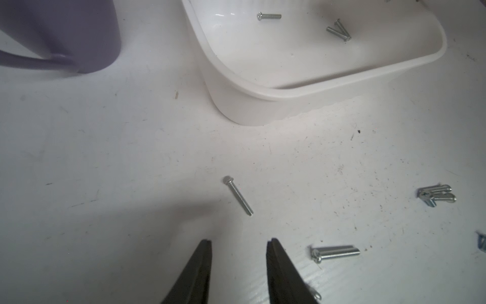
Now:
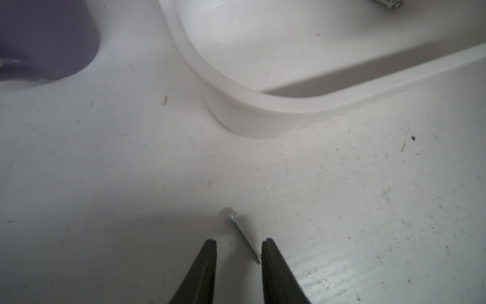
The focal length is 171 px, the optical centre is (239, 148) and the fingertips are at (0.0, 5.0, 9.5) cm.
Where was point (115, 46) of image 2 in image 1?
[134, 51]
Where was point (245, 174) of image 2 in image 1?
[240, 152]
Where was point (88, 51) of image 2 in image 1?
[113, 53]
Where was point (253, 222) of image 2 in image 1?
[246, 186]
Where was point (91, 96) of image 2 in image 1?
[115, 88]
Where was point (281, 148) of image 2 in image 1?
[265, 134]
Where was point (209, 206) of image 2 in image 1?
[213, 175]
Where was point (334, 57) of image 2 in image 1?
[304, 71]
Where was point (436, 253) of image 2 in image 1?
[373, 209]
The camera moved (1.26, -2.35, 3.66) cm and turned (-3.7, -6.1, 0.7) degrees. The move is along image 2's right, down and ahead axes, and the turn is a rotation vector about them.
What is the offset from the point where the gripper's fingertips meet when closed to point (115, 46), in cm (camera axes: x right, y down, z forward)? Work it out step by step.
Same point in image 1: (134, 51)
Lens distortion: small
Corrected for the turn = (134, 51) rotated by (3.7, 6.1, -0.7) degrees = (153, 43)
Parallax in x = 153 − 115 = 38 px
Pixels from centre = 153 − 239 = -86 px
Depth = (focal length × move right − pixels from centre × move ahead) ÷ parallax = (171 × 1.26 − (-86) × 3.66) ÷ 38 = (215.46 − (-314.76)) ÷ 38 = 530.22 ÷ 38 = 14.0 cm
Right of the camera ≈ -10.3 cm
Down from the camera ≈ -7.9 cm
From the fingertips = (right, down, depth) − fingertips = (-10.3, -7.9, 14.0) − (0.0, 5.0, 9.5) = (-10.3, -12.9, 4.5) cm
Is that point where the fingertips would close? no
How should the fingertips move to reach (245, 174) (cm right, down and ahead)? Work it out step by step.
Same point in image 1: (240, 152)
Lens distortion: small
Corrected for the turn = (240, 152) rotated by (3.7, 6.1, -0.7) degrees = (258, 141)
Parallax in y = 141 − 174 = -33 px
Pixels from centre = 141 − 148 = -7 px
Depth = (focal length × move down − pixels from centre × move ahead) ÷ parallax = (171 × (-2.35) − (-7) × 3.66) ÷ (-33) = (-401.85 − (-25.62)) ÷ (-33) = -376.23 ÷ (-33) = 11.4 cm
Right of the camera = (x − centre x) × depth ÷ focal length = (245 − 239) × 11.4 ÷ 171 = 0.4 cm
Down from the camera = (y − centre y) × depth ÷ focal length = (174 − 148) × 11.4 ÷ 171 = 1.7 cm
From the fingertips = (right, down, depth) − fingertips = (0.4, 1.7, 11.4) − (0.0, 5.0, 9.5) = (0.4, -3.3, 1.9) cm
Is that point where the fingertips would close? no
